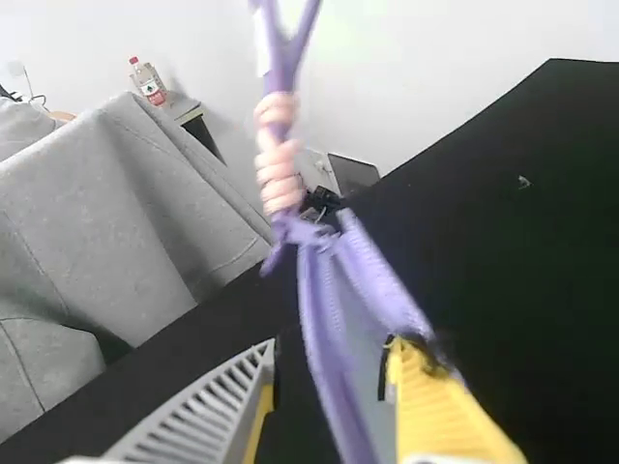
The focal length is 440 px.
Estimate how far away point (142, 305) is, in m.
0.675
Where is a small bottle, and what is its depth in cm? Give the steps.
Location: (145, 76)
Edges: (136, 86), (157, 74)
Size in the image = √((157 - 136)² + (86 - 74)²) = 24 px
Actual size ≈ 10.1 cm
Depth = focal length · actual size / size in the image = 440 · 10.1 / 24 = 185.2 cm
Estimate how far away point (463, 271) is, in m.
0.396
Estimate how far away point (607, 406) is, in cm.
27.7
